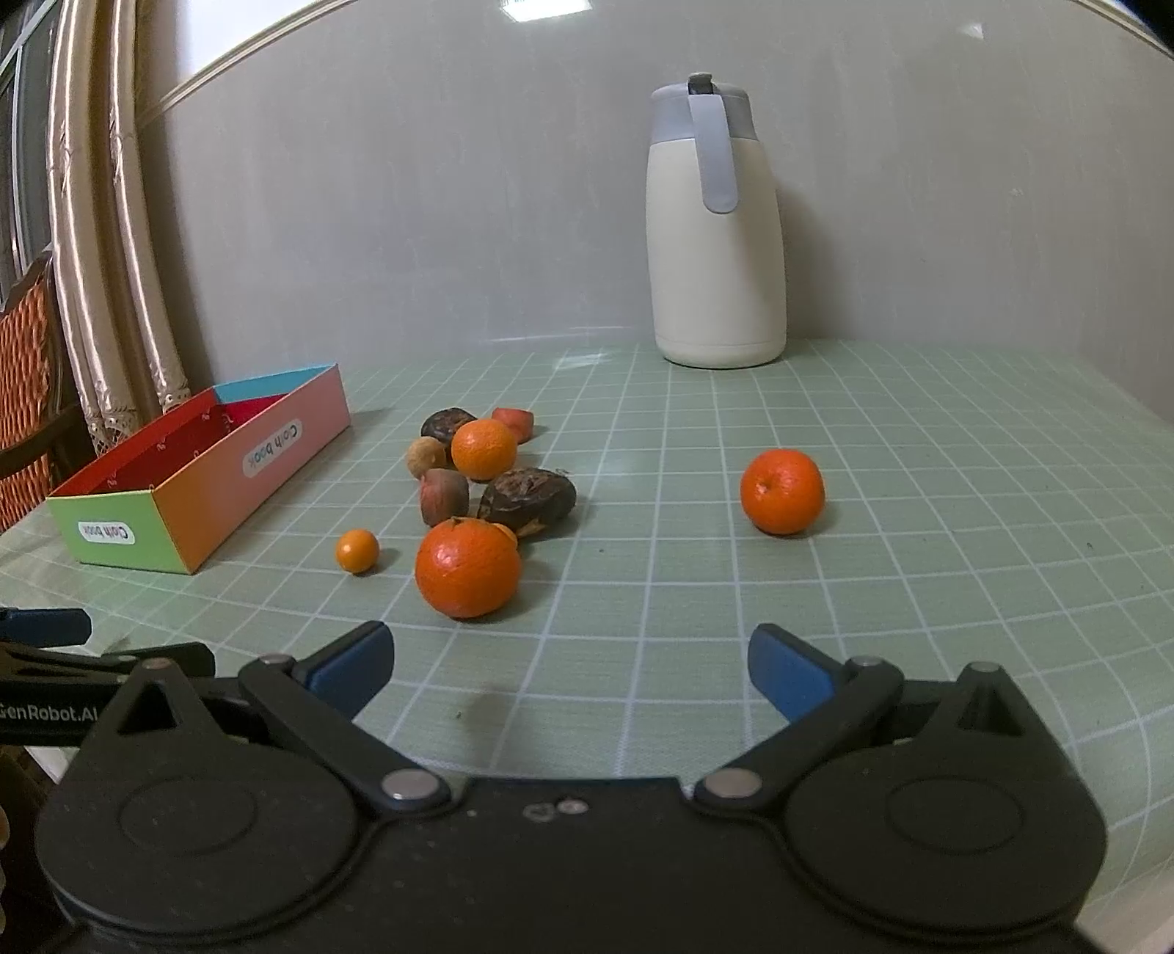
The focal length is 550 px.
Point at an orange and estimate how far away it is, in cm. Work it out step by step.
Pixel: (780, 492)
Edges: (782, 448), (782, 534)
Apparent span = 534 − 448 = 86 px
Real span ≈ 3.8 cm
Distance = focal length × real span ÷ apparent span = 550 × 3.8 ÷ 86 = 24.3 cm
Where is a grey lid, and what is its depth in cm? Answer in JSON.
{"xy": [670, 100], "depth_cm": 37.1}
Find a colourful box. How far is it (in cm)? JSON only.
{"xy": [173, 492], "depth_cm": 25.6}
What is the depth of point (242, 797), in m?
0.05
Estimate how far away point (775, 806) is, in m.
0.05
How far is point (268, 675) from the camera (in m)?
0.08
